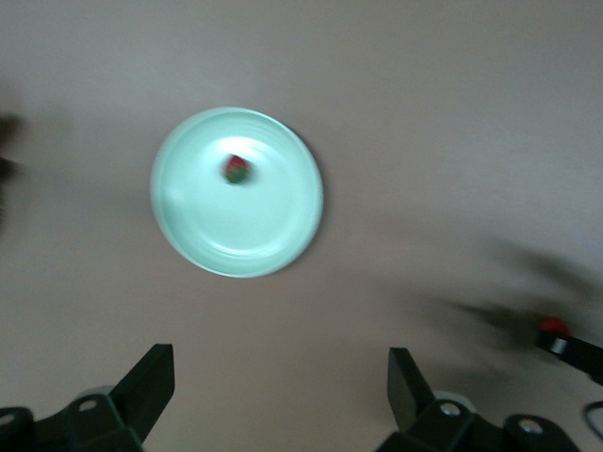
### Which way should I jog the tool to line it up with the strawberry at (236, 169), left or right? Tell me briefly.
For the strawberry at (236, 169), it's left.

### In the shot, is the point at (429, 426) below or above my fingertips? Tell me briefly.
In the shot, the point at (429, 426) is below the fingertips.

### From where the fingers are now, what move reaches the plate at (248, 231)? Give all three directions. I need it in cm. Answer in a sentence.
Move the gripper 6.0 cm left, 3.5 cm up and 29.3 cm forward.

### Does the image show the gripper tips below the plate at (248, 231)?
Yes.

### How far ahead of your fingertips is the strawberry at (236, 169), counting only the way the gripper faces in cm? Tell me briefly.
About 26.6 cm, forward only.

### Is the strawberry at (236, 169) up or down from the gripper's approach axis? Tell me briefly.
Shift up.

